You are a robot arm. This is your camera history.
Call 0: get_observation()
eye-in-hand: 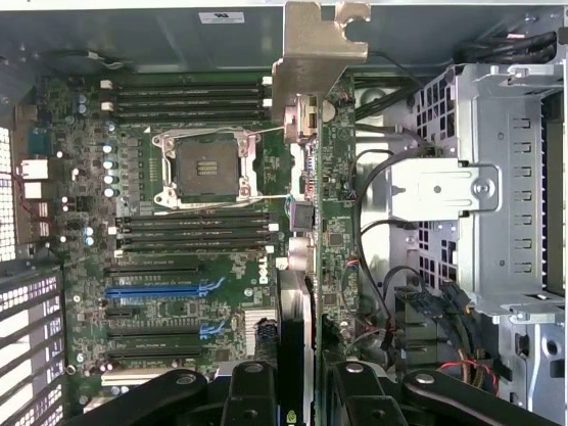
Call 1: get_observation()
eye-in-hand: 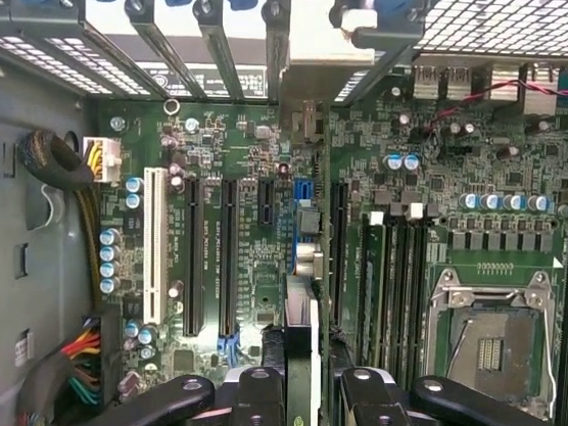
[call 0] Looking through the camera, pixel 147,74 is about 37.7 centimeters away.
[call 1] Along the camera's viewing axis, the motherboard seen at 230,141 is 22.8 centimeters out.
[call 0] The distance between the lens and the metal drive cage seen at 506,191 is 31.5 centimeters.
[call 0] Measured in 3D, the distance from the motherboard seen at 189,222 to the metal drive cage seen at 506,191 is 27.4 centimeters.
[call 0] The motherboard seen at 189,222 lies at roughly 38.3 centimeters from the camera.
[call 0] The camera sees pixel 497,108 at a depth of 31.2 centimeters.
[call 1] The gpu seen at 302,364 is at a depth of 12.4 centimeters.
